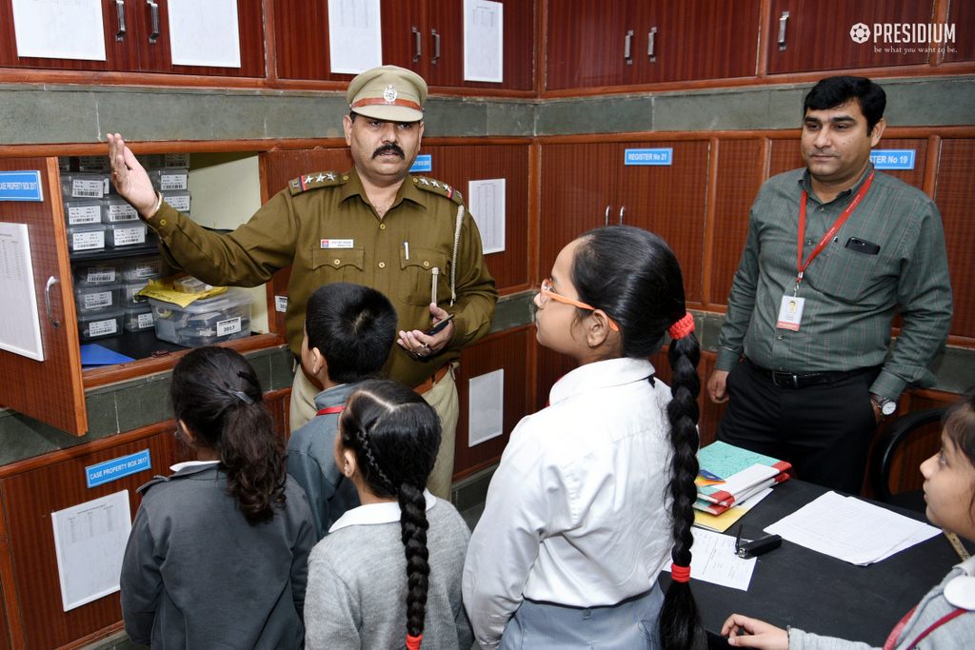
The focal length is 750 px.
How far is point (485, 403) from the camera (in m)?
3.734
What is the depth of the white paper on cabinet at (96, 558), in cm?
237.3
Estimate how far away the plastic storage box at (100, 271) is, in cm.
261.5
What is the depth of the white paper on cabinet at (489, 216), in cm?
357.2
